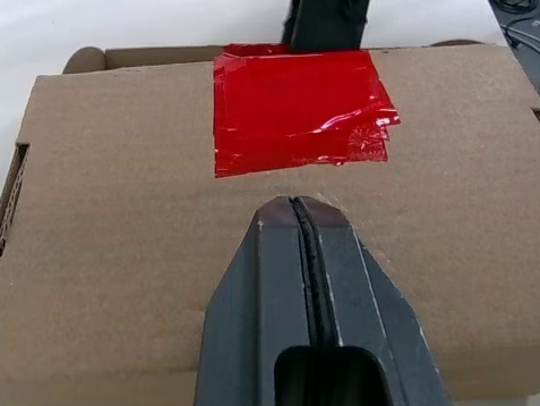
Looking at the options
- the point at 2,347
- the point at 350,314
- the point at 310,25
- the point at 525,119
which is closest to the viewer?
the point at 350,314

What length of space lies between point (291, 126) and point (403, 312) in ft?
0.221

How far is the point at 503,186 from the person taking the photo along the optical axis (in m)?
0.109

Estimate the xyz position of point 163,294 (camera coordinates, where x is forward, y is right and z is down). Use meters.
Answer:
(0.093, -0.022, 0.019)

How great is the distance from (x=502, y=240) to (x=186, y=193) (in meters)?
0.074

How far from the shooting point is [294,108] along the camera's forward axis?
0.123 metres

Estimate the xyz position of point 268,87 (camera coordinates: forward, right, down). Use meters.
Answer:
(0.128, 0.000, -0.034)

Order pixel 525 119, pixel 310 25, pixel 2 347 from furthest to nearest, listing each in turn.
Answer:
1. pixel 310 25
2. pixel 525 119
3. pixel 2 347

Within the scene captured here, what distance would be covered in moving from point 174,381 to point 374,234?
54 millimetres

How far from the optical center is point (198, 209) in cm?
10.4

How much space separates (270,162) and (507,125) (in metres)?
0.067

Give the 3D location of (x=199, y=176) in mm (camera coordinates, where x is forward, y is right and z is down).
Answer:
(110, -17, -7)

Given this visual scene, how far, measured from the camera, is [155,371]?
3.37 inches

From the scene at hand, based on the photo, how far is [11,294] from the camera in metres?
0.096

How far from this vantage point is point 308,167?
0.112m

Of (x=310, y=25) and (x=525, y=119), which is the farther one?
(x=310, y=25)

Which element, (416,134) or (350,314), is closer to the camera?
(350,314)

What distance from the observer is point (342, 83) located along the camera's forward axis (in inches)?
5.04

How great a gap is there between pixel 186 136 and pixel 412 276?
0.217 feet

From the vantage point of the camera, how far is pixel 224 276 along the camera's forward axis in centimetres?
7.4

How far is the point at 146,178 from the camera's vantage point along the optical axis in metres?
0.109
